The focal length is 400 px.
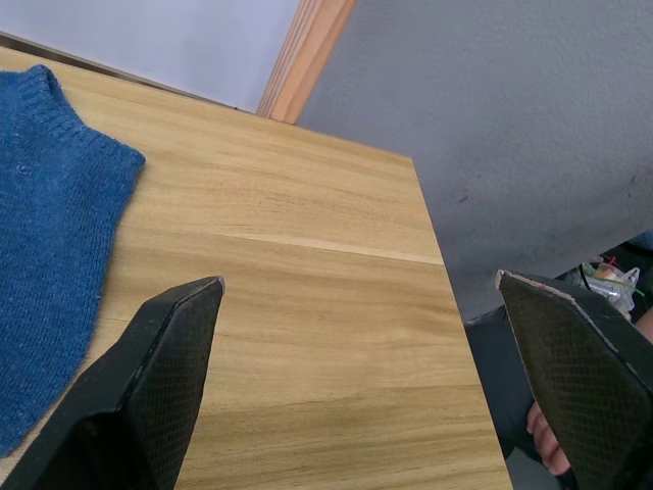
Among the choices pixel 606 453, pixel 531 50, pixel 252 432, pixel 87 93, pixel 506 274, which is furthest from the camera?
pixel 531 50

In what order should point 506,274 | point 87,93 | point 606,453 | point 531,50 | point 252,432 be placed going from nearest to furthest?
point 606,453
point 506,274
point 252,432
point 87,93
point 531,50

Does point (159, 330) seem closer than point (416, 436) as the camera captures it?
Yes

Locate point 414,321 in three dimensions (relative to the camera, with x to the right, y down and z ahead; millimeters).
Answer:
(45, 40, 200)

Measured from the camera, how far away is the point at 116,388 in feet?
0.20

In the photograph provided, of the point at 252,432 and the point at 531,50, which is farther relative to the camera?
the point at 531,50

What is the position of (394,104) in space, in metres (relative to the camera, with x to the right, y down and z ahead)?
(0.100, -0.200, 0.579)

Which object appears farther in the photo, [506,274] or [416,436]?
[416,436]

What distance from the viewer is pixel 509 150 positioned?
1.932 feet

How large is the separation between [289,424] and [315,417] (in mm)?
11

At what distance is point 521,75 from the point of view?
0.51 metres

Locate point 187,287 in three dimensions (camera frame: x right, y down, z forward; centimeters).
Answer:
(-3.2, 1.0, 9.1)

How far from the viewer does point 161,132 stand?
0.21 meters

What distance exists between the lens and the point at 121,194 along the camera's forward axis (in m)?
0.17

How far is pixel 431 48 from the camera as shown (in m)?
0.52

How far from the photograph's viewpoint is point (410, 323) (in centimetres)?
19.7

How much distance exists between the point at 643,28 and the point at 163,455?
2.000ft

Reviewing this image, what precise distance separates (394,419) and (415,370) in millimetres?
27

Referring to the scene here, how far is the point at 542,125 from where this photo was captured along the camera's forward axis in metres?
0.55

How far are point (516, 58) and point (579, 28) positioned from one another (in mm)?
69

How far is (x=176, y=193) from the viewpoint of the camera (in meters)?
0.19

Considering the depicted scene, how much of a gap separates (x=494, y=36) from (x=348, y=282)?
17.55 inches

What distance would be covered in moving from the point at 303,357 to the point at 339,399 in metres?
0.02
